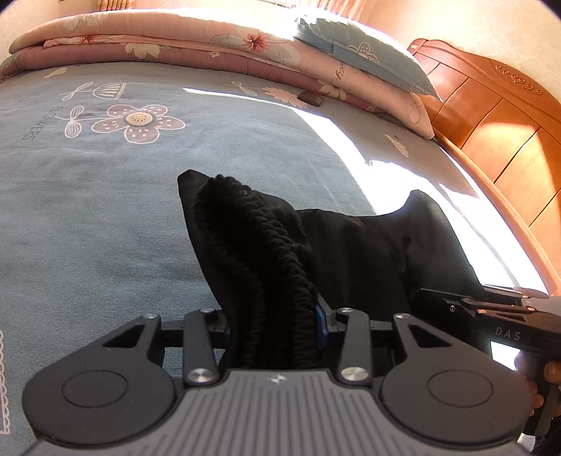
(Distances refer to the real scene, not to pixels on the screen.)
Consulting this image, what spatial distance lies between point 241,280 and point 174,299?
14.2 centimetres

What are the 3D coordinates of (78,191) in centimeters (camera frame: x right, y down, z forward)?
(-25.4, -5.7, 25.7)

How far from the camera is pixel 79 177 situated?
270 millimetres

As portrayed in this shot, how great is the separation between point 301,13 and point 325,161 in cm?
67.6

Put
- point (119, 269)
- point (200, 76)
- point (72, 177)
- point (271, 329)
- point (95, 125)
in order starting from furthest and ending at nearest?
1. point (200, 76)
2. point (95, 125)
3. point (72, 177)
4. point (119, 269)
5. point (271, 329)

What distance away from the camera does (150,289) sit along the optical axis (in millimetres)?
220

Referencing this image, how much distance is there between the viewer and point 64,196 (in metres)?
0.243

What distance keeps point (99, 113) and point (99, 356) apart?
52.2cm

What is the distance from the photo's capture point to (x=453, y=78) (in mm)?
1043

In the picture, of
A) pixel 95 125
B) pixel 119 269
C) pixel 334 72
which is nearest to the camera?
pixel 119 269

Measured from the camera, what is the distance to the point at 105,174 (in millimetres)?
290

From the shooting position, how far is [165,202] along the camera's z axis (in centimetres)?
29.4

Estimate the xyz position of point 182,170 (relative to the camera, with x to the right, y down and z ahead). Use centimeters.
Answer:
(-13.3, -9.2, 34.1)

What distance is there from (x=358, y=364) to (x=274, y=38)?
0.972 meters

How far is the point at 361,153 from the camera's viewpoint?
0.604 meters

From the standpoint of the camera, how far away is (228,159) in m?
0.394

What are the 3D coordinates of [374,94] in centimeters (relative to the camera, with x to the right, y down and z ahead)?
(39.5, -58.3, 91.1)

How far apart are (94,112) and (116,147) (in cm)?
16.1

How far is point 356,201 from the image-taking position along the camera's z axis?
444 mm

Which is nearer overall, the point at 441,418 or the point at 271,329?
the point at 441,418

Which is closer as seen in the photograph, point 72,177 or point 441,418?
point 441,418

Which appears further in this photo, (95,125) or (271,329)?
(95,125)

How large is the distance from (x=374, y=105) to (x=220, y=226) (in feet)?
3.624
